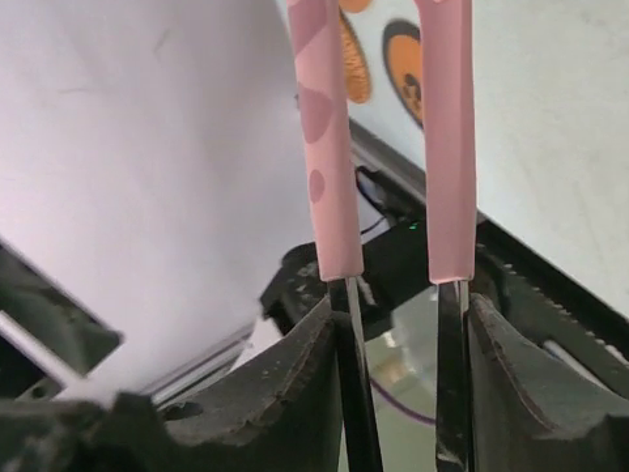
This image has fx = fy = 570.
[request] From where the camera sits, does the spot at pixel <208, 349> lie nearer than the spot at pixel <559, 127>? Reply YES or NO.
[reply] NO.
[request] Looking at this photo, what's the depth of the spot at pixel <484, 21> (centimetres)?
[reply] 25.8 cm.
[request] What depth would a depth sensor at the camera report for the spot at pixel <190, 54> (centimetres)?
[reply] 64.9 cm.
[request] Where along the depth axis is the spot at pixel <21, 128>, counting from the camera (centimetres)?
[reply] 62.9 cm.
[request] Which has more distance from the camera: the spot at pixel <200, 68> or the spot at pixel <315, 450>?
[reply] The spot at pixel <200, 68>.
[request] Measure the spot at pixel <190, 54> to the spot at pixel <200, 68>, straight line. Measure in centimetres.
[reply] 1.9 cm.
